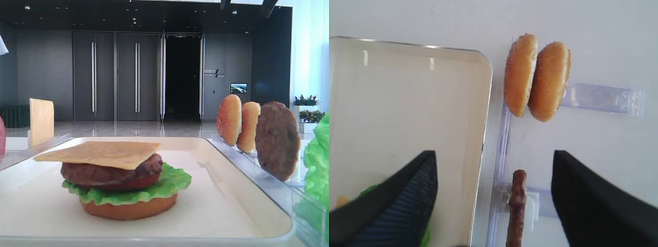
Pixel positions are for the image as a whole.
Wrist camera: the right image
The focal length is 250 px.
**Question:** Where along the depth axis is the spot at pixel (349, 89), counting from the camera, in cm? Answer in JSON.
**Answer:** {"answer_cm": 37.2}

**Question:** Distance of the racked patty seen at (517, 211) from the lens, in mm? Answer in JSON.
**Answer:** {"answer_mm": 251}

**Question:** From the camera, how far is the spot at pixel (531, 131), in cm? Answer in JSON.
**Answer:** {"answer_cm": 34.6}

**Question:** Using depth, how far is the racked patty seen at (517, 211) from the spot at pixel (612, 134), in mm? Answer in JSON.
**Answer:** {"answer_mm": 173}

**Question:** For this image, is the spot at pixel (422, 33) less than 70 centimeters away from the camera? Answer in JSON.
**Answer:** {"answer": true}

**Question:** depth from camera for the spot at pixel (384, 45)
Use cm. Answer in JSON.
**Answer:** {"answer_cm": 36.2}

